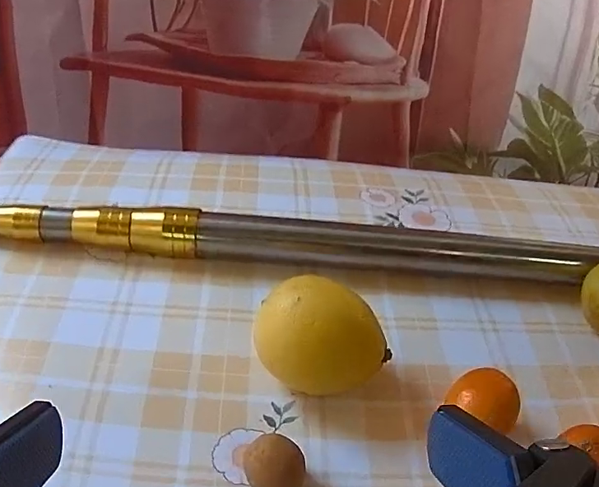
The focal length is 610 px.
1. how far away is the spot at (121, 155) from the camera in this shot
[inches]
19.3 inches
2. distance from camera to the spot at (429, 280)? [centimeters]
37.8 centimeters
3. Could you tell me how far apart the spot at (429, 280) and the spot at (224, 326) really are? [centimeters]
13.2 centimeters
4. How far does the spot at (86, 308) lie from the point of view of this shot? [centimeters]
33.2 centimeters
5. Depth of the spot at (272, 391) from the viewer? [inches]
11.8 inches
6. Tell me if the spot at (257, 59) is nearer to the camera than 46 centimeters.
No
